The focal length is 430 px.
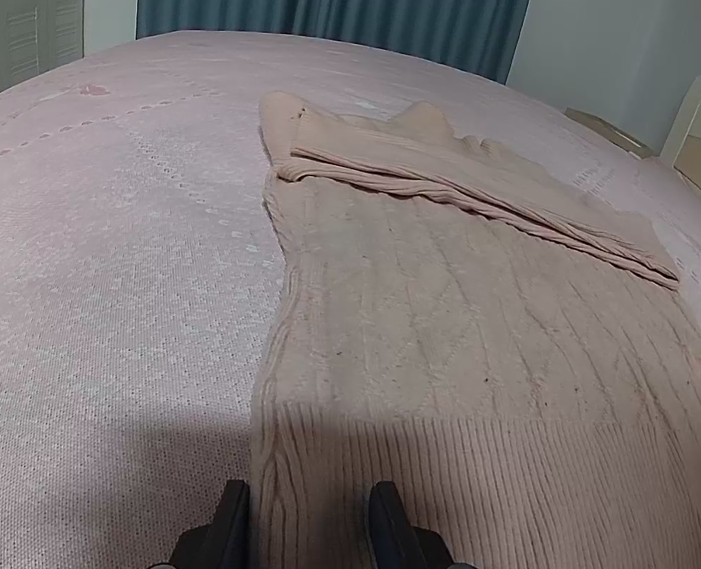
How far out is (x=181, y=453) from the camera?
0.388 feet

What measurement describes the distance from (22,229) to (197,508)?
0.668 feet

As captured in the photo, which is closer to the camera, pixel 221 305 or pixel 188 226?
pixel 221 305

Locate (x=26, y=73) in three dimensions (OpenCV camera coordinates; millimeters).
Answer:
(-1357, -1060, 1352)

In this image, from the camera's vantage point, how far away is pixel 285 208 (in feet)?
0.780

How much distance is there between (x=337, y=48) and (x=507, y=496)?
52.50 inches

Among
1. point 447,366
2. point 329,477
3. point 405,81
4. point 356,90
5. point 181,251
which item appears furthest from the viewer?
point 405,81

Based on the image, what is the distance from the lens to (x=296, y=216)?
23.1cm

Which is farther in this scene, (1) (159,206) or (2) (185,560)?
(1) (159,206)

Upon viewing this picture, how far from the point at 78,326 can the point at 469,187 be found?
25.7 centimetres

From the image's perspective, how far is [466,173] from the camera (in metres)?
0.320

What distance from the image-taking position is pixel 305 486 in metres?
0.109

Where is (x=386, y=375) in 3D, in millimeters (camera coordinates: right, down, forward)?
(13, 32, 150)

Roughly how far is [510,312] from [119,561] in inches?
7.60

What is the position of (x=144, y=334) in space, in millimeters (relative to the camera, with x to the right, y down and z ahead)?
(-80, 17, 154)

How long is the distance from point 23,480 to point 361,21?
220.6cm

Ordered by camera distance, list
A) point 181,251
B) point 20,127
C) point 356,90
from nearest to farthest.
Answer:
point 181,251, point 20,127, point 356,90

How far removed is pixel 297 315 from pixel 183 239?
0.292 ft

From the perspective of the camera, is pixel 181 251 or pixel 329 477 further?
pixel 181 251

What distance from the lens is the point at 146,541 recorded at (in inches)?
3.67

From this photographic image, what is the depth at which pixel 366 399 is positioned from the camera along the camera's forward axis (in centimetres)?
13.9

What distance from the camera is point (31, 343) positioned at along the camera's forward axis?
0.139 meters

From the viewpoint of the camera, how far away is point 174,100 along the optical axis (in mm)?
446
